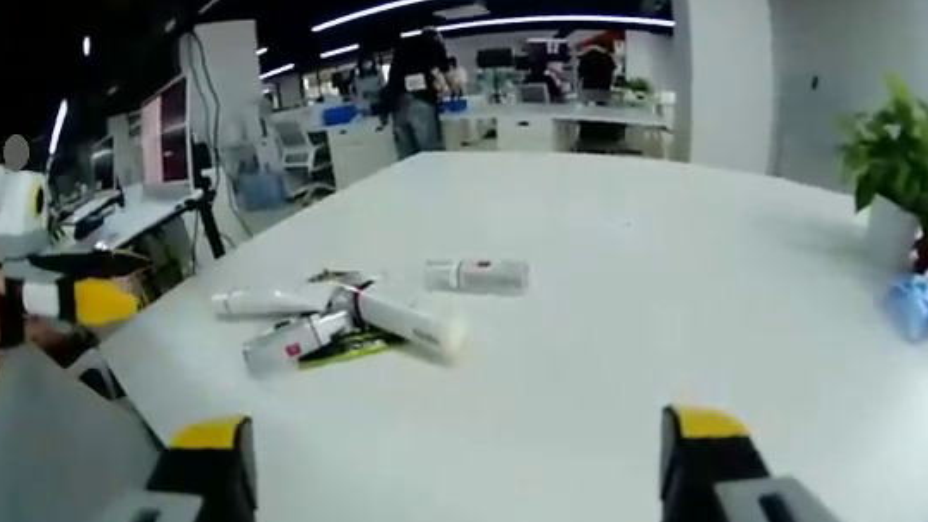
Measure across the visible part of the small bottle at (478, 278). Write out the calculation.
Physical size ≈ 12.4 cm
Edge pixels: (426, 278), (527, 278)
Size in the image = 527 - 426 = 101 px
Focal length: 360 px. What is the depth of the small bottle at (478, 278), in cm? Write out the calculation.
Depth = focal length × physical size / size in the image = 360 × 12.4 / 101 = 44.2 cm
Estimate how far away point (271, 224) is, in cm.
289.7
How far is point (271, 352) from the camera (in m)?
0.319
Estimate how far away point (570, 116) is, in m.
2.234
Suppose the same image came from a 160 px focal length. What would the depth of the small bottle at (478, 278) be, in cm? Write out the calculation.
Depth = focal length × physical size / size in the image = 160 × 12.4 / 101 = 19.6 cm
